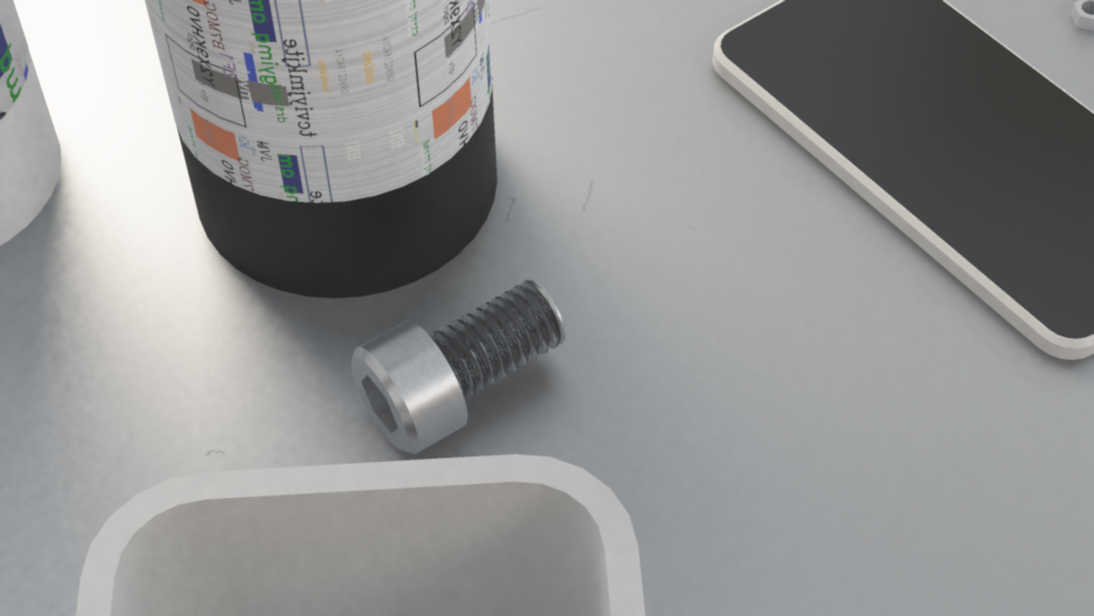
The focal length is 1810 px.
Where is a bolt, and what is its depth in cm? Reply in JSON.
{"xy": [451, 363], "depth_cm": 46.0}
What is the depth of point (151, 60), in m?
0.563
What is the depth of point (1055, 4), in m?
0.573
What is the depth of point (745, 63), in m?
0.547
